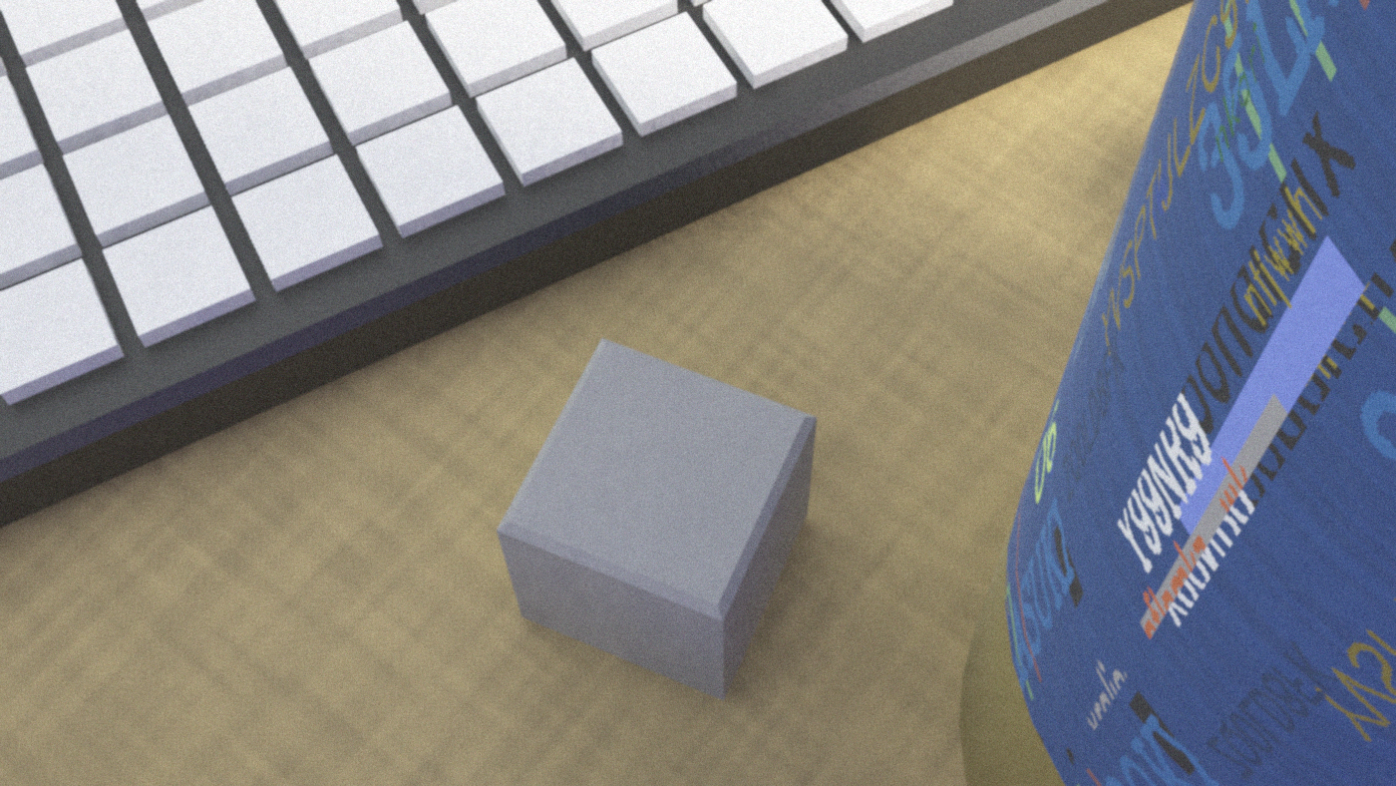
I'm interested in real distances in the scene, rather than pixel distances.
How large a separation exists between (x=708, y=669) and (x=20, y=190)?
0.396 feet

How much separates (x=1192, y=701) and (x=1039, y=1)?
149 millimetres

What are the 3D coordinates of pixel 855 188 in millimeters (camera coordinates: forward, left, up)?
(248, -24, 32)

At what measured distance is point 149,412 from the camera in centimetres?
21.6

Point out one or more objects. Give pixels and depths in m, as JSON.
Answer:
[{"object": "cube", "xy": [659, 516], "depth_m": 0.188}]

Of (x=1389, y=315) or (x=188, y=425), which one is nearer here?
(x=1389, y=315)

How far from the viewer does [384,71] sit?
239 millimetres

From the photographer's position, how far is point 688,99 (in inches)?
9.28

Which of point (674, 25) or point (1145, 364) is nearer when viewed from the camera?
point (1145, 364)

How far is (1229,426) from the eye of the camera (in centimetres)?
10.3

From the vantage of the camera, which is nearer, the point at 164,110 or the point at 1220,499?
the point at 1220,499

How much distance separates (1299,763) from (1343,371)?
0.04 m

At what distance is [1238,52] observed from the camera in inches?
3.64

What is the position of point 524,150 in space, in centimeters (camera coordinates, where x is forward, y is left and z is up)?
(23.1, 2.5, 3.5)

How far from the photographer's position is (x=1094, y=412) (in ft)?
0.42

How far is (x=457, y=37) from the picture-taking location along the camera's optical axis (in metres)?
0.24

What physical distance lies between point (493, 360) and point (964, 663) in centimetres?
8.0

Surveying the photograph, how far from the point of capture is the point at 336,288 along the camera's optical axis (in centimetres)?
22.3
